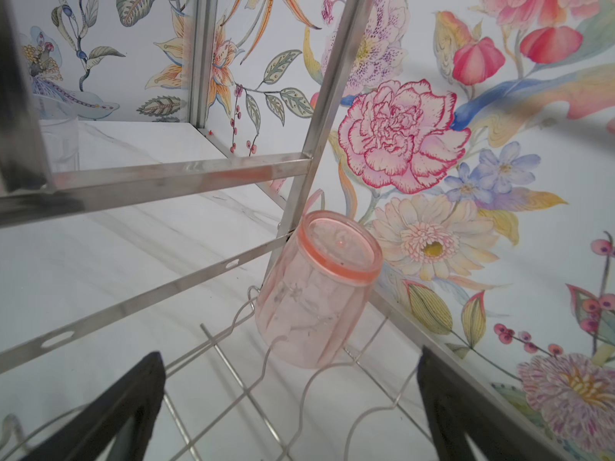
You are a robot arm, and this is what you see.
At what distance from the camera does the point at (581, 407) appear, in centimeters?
28 centimeters
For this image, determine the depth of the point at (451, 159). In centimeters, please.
30 centimeters
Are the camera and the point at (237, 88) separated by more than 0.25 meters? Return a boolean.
True
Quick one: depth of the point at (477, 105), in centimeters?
28 centimeters
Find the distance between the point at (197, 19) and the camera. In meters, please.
0.48 meters
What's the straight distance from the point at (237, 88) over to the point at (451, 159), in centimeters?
41 centimeters
